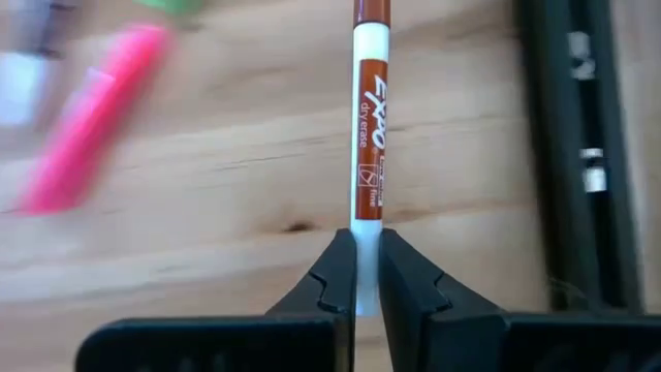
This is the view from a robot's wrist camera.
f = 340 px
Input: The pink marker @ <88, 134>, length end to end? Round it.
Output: 0.09 m.
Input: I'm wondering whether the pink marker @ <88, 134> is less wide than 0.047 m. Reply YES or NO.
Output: YES.
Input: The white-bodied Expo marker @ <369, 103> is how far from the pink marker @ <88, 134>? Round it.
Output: 0.11 m.
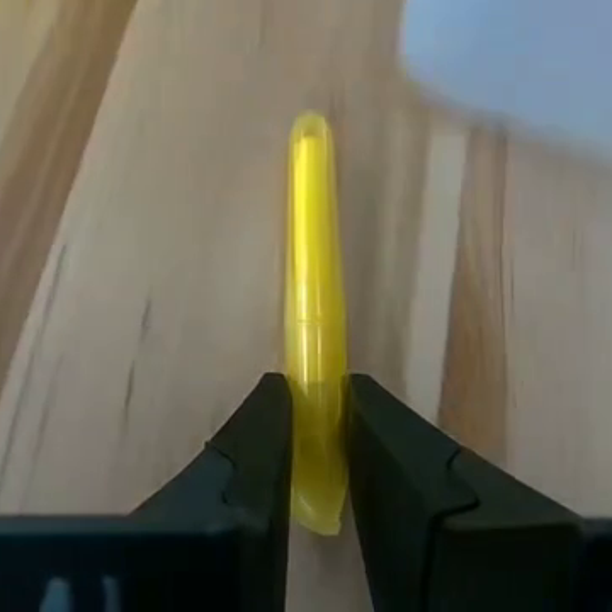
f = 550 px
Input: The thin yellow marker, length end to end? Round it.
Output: 0.07 m.
